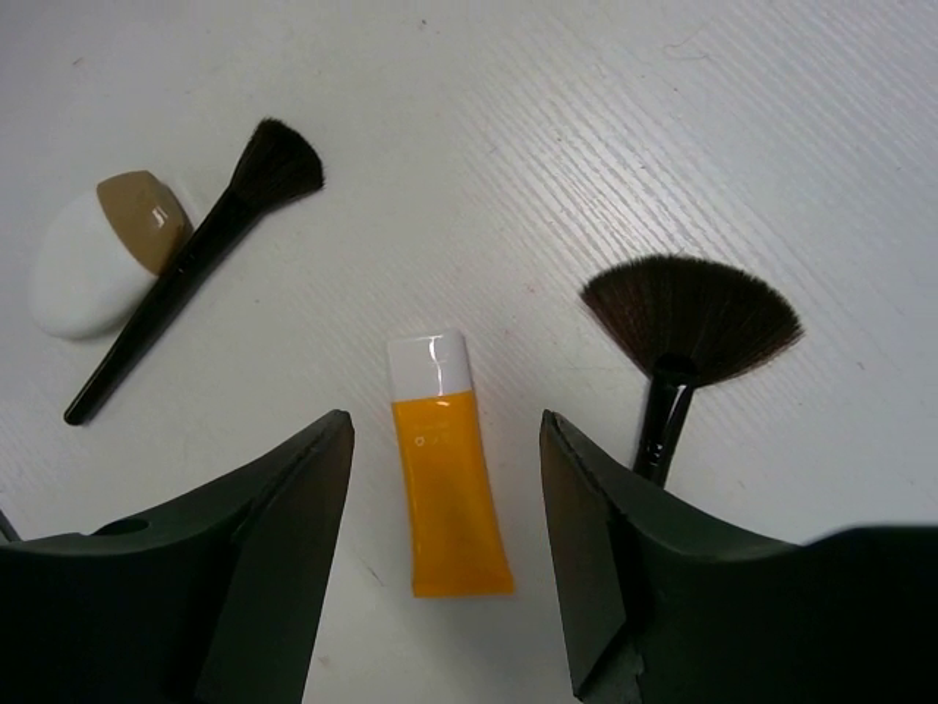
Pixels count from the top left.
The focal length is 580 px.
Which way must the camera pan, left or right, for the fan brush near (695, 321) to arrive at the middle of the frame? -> right
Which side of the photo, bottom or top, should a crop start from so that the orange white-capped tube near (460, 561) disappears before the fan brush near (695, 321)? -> bottom
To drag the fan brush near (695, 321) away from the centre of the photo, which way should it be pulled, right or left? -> right
